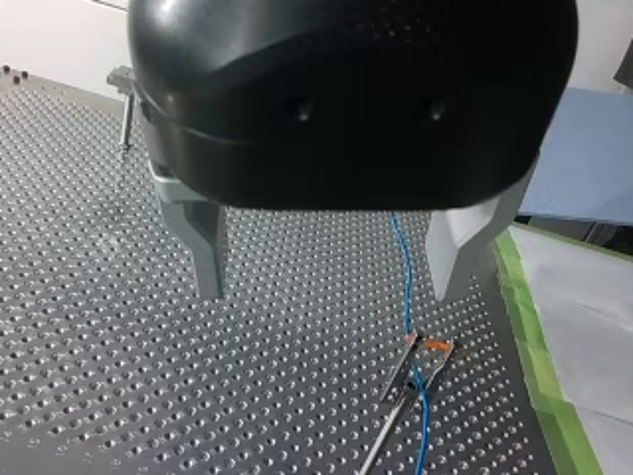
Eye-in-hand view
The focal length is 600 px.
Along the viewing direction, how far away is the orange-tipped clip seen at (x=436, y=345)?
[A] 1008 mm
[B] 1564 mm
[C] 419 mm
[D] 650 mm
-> [D] 650 mm
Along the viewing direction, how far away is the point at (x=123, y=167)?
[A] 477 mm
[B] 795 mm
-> [B] 795 mm
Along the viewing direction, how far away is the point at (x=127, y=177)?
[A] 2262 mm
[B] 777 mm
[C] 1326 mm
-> [B] 777 mm
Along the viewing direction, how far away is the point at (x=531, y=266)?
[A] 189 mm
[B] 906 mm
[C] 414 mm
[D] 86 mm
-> [B] 906 mm
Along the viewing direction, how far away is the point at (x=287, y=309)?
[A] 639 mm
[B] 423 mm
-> [A] 639 mm
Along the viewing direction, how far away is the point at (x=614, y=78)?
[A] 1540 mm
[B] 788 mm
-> [A] 1540 mm
